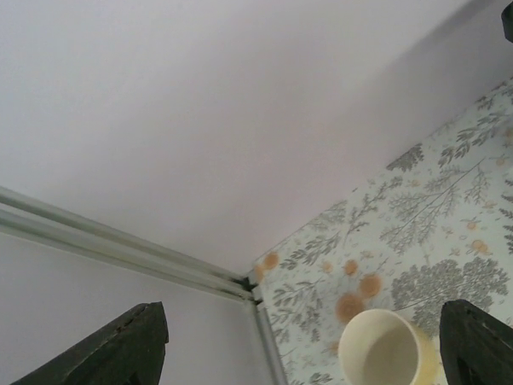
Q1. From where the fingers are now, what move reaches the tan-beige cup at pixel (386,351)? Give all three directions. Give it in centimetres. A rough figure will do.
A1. 9 centimeters right, 25 centimeters down and 21 centimeters forward in the hand's frame.

